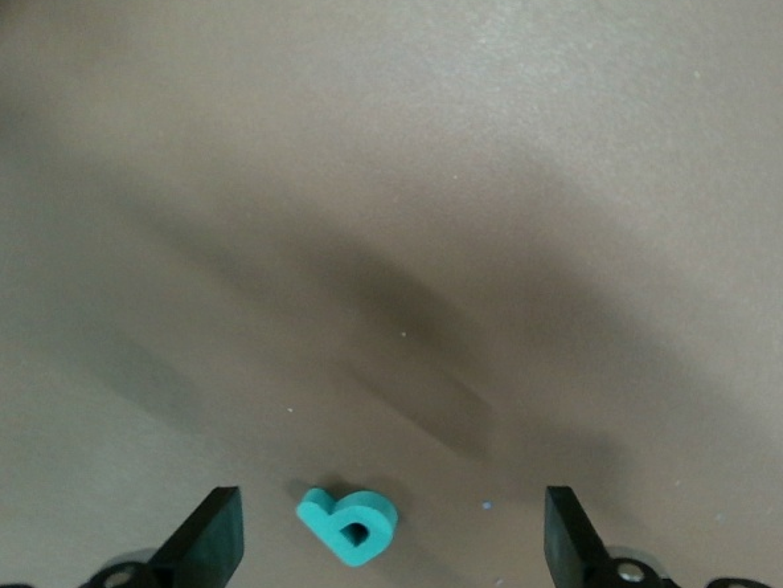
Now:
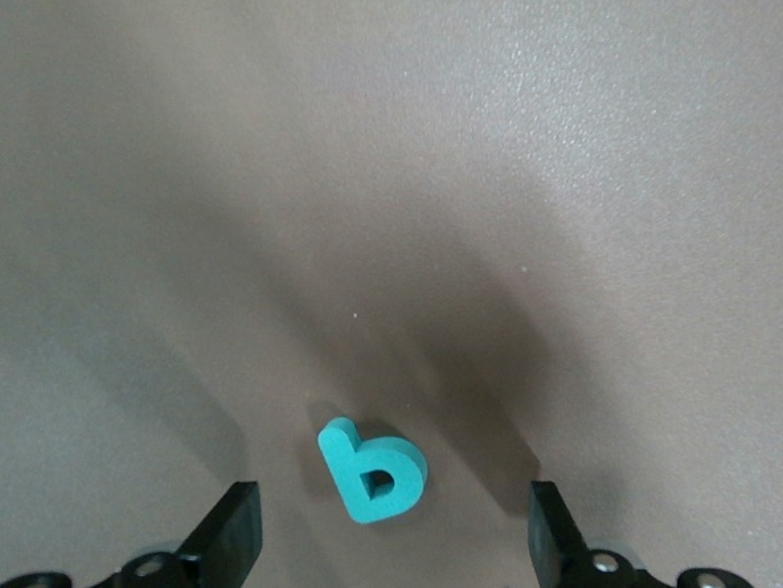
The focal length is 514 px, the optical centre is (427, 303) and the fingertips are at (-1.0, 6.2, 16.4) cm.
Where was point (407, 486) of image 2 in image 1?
[379, 531]
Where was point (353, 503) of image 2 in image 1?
[340, 550]
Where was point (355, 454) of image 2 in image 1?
[330, 516]
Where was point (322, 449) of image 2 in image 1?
[301, 518]
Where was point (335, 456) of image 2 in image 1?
[313, 521]
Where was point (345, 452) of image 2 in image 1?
[321, 516]
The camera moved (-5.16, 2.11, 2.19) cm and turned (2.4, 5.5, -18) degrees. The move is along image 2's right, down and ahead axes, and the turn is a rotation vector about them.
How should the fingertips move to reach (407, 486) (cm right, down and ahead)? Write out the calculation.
In image 1: (379, 531)
Lens distortion: small
Without the rotation = (379, 531) rotated by (-2.4, -5.5, 18) degrees = (253, 527)
Disparity in x = 253 - 407 = -154 px
Pixels from centre = 253 - 427 = -174 px
Depth = (focal length × move right - pixels from centre × move ahead) / disparity = (514 × (-5.16) - (-174) × 2.19) / (-154) = (-2652.24 - (-381.06)) / (-154) = -2271.18 / (-154) = 14.7 cm
Right of the camera = (x - centre x) × depth / focal length = (407 - 427) × 14.7 / 514 = -0.6 cm
Down from the camera = (y - centre y) × depth / focal length = (486 - 303) × 14.7 / 514 = 5.2 cm
From the fingertips = (right, down, depth) - fingertips = (-0.6, 5.2, 14.7) - (-1.0, 6.2, 16.4) = (0.4, -1.0, -1.7) cm
If I closed now, would that point be between the fingertips? maybe
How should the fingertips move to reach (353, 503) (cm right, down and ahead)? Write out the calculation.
In image 1: (340, 550)
Lens distortion: small
Without the rotation = (340, 550) rotated by (-2.4, -5.5, 18) degrees = (207, 535)
Disparity in x = 207 - 353 = -146 px
Pixels from centre = 207 - 427 = -220 px
Depth = (focal length × move right - pixels from centre × move ahead) / disparity = (514 × (-5.16) - (-220) × 2.19) / (-146) = (-2652.24 - (-481.8)) / (-146) = -2170.44 / (-146) = 14.9 cm
Right of the camera = (x - centre x) × depth / focal length = (353 - 427) × 14.9 / 514 = -2.1 cm
Down from the camera = (y - centre y) × depth / focal length = (503 - 303) × 14.9 / 514 = 5.8 cm
From the fingertips = (right, down, depth) - fingertips = (-2.1, 5.8, 14.9) - (-1.0, 6.2, 16.4) = (-1.1, -0.4, -1.5) cm
If I closed now, would that point be between the fingertips? yes
